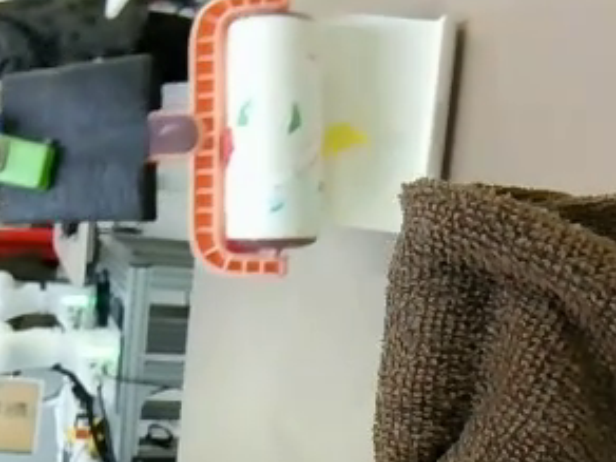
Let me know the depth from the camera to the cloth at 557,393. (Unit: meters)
0.109
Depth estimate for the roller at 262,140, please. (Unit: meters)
0.339
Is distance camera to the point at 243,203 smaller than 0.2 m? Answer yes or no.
no
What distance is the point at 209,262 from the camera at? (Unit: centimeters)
36.3
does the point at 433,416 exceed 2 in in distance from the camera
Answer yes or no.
yes
